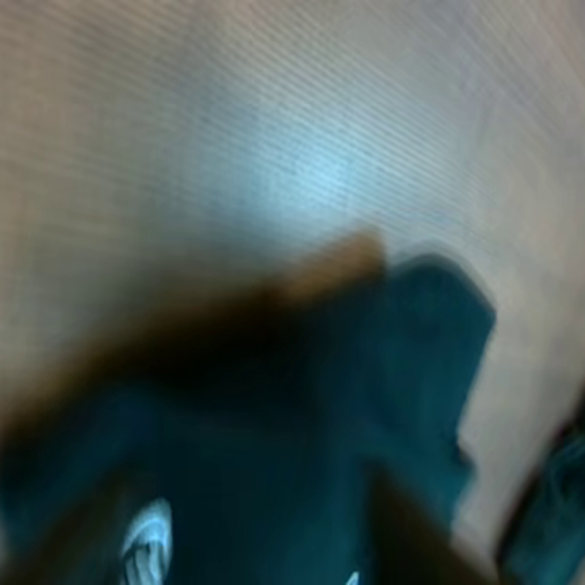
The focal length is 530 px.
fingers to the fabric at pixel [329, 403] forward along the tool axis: 6 centimetres.
